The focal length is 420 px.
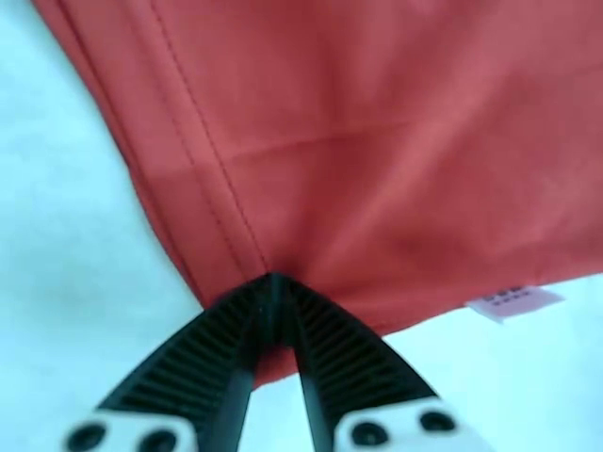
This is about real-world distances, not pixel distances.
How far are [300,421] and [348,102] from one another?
0.10m

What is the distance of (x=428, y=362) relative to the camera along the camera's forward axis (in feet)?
0.44

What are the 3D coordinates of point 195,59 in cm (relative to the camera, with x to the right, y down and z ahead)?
(-2.7, -4.2, 10.7)

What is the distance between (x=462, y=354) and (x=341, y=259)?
0.162 ft

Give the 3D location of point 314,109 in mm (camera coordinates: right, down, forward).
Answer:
(4, -32, 118)

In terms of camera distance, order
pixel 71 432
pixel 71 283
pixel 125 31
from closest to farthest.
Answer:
pixel 71 432, pixel 125 31, pixel 71 283

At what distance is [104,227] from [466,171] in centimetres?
10.9

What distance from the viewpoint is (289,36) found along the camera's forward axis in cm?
11.0

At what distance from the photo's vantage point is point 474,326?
132 mm

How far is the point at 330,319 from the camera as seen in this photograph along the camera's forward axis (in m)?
0.11

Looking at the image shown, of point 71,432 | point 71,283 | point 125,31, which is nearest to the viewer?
point 71,432

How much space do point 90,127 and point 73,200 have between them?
21 mm

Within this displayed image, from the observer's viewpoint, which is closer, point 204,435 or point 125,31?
point 204,435

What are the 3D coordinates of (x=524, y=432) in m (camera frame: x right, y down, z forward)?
(0.073, 0.067, 0.139)

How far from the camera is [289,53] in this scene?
0.11 metres

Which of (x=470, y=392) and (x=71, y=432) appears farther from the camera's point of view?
(x=470, y=392)

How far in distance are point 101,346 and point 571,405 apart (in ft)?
0.49

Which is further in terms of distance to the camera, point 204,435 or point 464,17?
point 464,17

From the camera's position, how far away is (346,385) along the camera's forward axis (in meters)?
0.09

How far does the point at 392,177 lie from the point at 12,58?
10.4cm

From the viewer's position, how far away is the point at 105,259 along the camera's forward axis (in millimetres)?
124

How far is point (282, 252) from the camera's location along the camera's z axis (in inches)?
4.93

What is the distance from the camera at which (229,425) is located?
88 millimetres
